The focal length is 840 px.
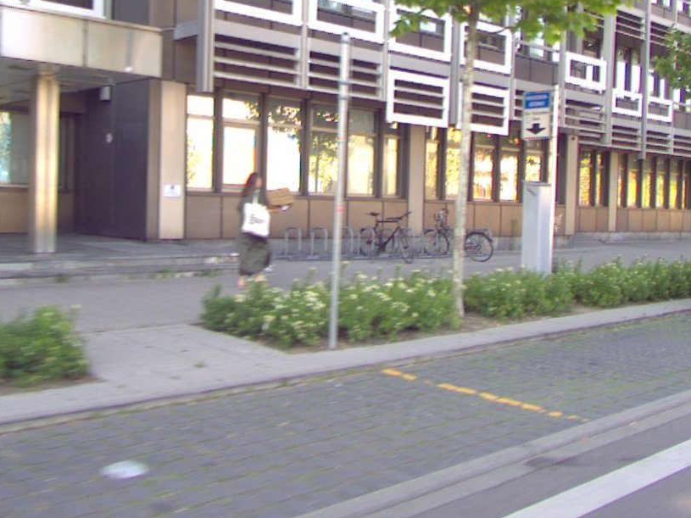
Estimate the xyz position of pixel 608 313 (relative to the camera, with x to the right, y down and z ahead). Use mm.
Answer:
(3396, 674, 11714)

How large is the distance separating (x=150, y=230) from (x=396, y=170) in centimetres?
759

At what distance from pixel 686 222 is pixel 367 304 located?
109 ft

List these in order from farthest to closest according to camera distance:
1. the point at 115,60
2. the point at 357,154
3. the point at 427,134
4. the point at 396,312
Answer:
the point at 427,134, the point at 357,154, the point at 115,60, the point at 396,312

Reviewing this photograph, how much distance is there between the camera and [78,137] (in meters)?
17.6

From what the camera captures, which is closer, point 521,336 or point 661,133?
point 521,336

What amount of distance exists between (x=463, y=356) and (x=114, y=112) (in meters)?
10.5

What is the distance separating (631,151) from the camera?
35044 millimetres

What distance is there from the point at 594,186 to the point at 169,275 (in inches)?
949

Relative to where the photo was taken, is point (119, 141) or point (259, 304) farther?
point (119, 141)

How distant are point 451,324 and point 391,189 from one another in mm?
11400

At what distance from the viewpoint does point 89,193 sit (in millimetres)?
17235

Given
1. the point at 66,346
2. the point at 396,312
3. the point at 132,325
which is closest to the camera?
the point at 66,346

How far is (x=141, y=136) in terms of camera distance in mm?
15852

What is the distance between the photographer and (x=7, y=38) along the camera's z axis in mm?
10256

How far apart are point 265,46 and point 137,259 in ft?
18.5

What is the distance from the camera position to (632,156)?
3510cm

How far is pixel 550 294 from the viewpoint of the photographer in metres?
12.0

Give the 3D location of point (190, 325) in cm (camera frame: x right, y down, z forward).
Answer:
(-161, 67, 860)

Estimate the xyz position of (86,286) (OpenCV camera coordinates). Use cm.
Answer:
(-348, 36, 1099)

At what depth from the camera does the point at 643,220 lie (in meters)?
35.7

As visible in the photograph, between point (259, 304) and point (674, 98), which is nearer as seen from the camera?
point (259, 304)

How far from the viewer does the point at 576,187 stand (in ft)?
88.8
